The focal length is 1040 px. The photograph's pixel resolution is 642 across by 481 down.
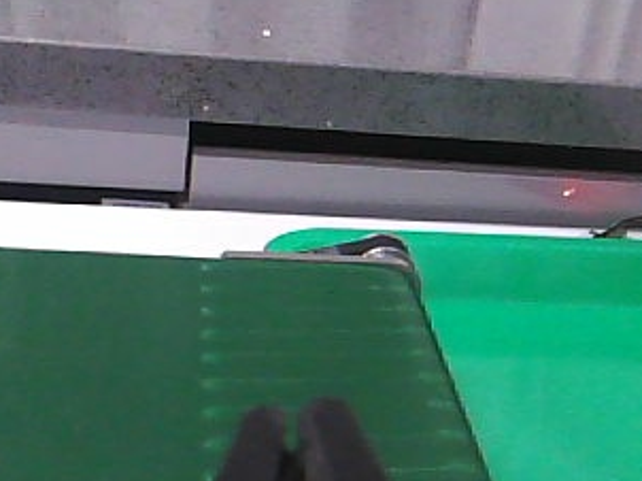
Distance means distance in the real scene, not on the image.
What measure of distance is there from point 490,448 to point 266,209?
23.8 centimetres

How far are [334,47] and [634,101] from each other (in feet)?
0.574

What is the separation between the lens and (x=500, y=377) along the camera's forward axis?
1.588 feet

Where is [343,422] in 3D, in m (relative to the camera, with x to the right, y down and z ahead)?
(0.002, 0.019, 0.108)

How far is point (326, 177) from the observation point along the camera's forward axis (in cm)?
61.8

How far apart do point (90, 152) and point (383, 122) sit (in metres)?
0.167

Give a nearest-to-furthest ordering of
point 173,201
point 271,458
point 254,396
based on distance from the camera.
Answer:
1. point 271,458
2. point 254,396
3. point 173,201

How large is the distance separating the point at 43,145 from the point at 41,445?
318 millimetres

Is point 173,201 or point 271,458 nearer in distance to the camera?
point 271,458

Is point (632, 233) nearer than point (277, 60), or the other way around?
point (277, 60)

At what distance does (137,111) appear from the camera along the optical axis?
0.572 meters

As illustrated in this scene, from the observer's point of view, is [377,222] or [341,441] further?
[377,222]

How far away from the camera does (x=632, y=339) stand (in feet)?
1.739

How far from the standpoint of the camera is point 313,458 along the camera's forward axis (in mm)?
98

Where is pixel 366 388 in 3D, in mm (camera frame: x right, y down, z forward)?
(15, 48, 340)

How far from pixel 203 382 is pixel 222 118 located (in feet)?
0.891

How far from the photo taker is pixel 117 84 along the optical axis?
0.562 m

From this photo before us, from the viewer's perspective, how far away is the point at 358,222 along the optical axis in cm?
61.9

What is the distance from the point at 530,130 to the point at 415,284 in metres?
0.230

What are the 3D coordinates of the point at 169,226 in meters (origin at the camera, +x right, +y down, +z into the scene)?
(-0.085, -0.008, 0.582)

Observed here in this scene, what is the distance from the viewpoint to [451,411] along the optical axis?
33.5 cm

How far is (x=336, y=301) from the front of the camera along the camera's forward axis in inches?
15.19

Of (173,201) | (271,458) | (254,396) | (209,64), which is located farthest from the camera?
(173,201)
